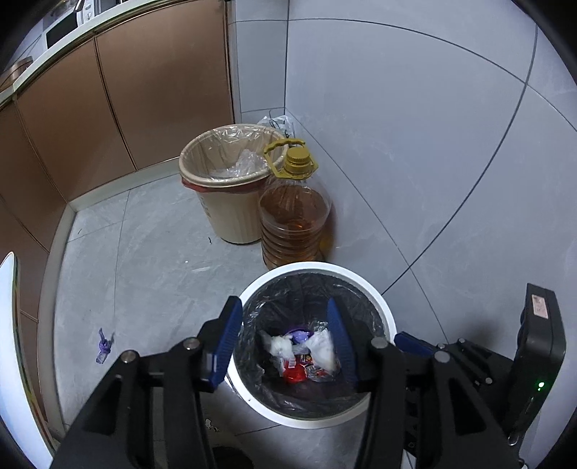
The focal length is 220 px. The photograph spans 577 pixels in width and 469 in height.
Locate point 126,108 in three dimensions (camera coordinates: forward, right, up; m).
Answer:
(0.525, -0.567, 0.480)

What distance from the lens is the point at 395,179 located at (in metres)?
0.285

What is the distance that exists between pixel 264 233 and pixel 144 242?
1.581 ft

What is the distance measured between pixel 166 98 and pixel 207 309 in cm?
71.6

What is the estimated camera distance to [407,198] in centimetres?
27.1

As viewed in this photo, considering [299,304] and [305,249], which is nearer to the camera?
[299,304]

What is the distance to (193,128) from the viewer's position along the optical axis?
71.6cm

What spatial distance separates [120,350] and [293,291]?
547 millimetres

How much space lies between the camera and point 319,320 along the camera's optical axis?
0.455m

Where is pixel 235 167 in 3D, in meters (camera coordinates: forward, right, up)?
(0.585, -0.139, 0.211)

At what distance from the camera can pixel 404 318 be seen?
33.2 cm

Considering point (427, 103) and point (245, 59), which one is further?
point (245, 59)

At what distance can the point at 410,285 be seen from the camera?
30.3cm

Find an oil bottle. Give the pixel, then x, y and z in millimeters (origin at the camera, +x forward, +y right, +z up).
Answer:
(293, 217), at (449, 17, 53)

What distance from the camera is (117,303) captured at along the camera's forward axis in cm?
53.0

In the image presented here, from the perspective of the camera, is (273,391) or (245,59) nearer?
(273,391)

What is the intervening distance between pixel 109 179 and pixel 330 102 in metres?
0.925

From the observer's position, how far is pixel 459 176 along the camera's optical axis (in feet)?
0.577
